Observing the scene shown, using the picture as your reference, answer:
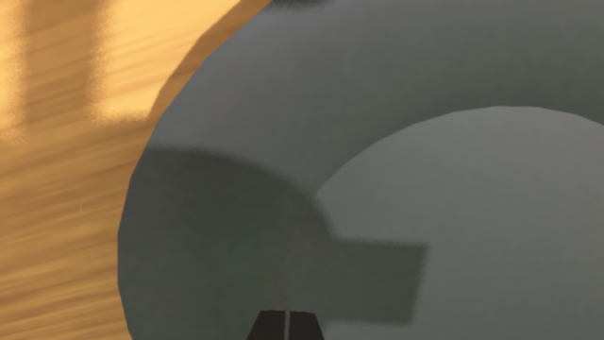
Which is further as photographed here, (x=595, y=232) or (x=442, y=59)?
(x=595, y=232)

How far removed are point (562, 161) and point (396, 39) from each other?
0.045 meters

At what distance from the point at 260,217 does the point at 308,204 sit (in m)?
0.010

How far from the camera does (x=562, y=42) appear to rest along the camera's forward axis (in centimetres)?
7.9

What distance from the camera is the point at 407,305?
0.385 ft

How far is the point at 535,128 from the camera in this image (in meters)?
0.094

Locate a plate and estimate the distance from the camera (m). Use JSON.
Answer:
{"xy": [378, 177], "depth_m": 0.100}

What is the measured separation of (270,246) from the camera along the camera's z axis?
10.7cm

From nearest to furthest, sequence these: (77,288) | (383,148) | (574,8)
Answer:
(574,8), (383,148), (77,288)

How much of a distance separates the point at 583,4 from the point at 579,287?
0.222 ft

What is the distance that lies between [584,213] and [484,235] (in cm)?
2.0

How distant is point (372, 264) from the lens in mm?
112

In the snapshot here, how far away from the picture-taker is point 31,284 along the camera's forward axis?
0.403ft

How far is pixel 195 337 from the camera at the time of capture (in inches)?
4.45

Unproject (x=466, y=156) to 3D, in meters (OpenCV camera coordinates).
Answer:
(0.032, -0.003, 0.097)

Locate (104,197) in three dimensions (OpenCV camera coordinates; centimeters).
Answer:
(-4.3, 0.6, 10.9)

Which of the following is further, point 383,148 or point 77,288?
point 77,288

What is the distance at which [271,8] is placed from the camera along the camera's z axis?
0.074m
